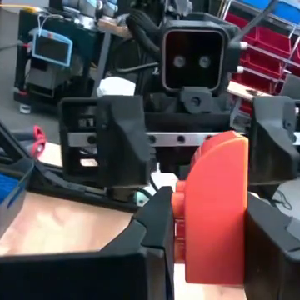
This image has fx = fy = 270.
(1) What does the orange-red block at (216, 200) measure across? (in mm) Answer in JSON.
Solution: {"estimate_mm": 23}
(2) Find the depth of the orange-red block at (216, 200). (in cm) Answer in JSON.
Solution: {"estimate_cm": 8.5}
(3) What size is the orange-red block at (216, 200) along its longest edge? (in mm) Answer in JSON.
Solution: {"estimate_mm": 47}
